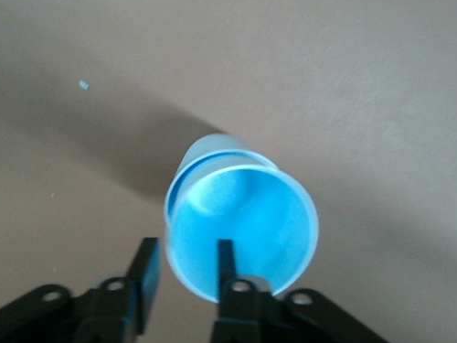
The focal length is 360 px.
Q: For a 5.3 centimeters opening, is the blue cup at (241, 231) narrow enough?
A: no
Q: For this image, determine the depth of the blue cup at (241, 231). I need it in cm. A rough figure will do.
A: 26
